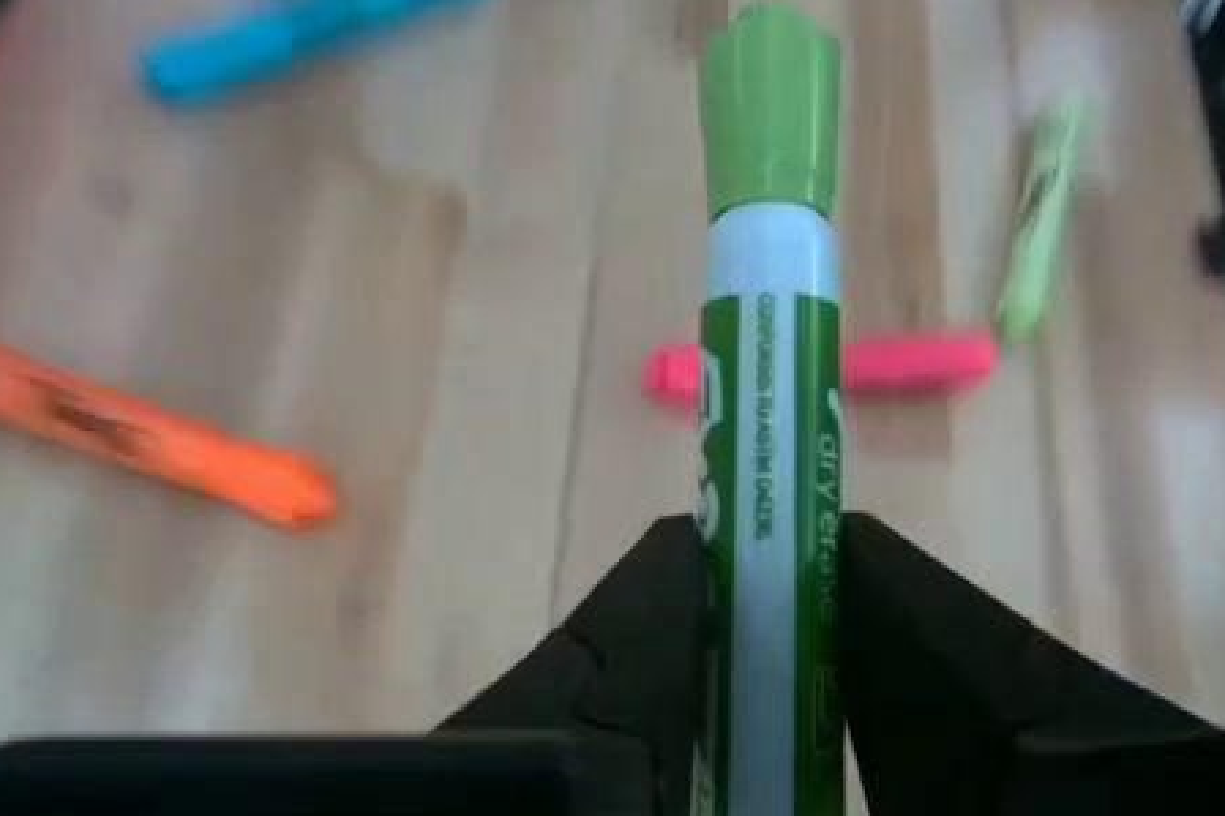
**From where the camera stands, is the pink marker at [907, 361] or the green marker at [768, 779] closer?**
the green marker

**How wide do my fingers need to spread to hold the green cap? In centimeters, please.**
1.7 centimetres

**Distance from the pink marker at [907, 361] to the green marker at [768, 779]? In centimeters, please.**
23.1 centimetres

